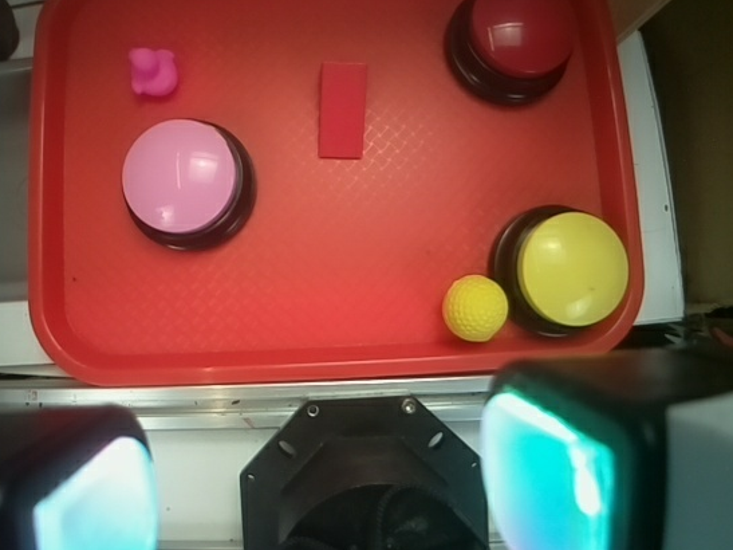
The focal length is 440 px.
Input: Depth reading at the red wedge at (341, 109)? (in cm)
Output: 29.3 cm
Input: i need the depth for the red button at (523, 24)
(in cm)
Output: 27.7 cm
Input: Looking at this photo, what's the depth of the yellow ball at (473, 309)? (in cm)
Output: 27.3 cm
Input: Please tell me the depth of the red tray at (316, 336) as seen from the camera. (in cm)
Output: 28.7 cm
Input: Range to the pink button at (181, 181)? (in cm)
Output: 24.9 cm
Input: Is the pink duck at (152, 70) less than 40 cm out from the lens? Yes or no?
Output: yes
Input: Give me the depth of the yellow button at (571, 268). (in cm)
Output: 27.1 cm
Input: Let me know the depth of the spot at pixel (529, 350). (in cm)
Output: 29.4 cm
